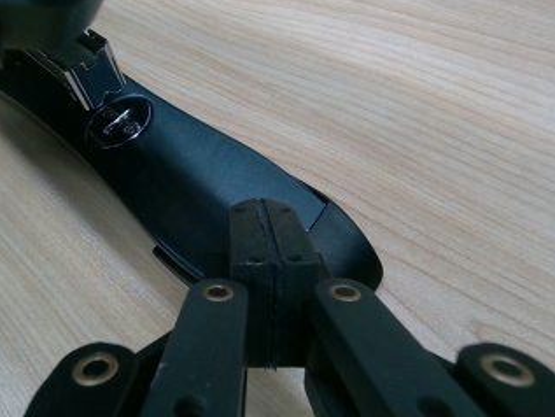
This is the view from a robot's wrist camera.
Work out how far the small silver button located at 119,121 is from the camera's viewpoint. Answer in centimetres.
14.6 cm
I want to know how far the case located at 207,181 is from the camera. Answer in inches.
5.2 in
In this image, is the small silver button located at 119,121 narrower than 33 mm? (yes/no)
yes
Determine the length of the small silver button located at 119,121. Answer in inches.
1.0 in
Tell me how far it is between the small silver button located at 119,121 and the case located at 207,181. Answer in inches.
1.8 in
